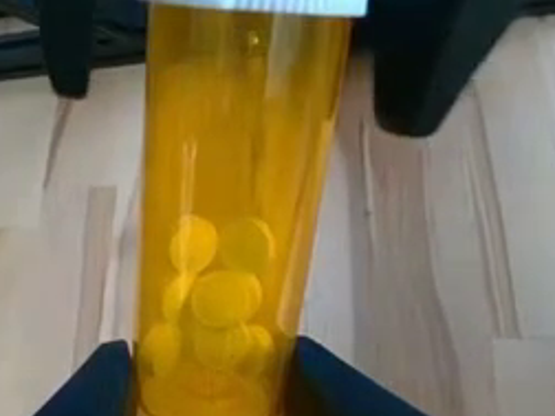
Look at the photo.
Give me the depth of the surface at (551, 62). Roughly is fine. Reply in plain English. 15 inches from the camera.
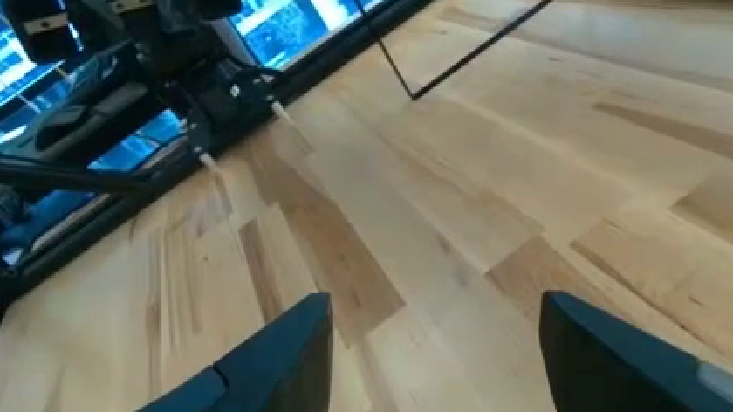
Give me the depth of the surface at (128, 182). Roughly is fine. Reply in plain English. 27 inches from the camera.
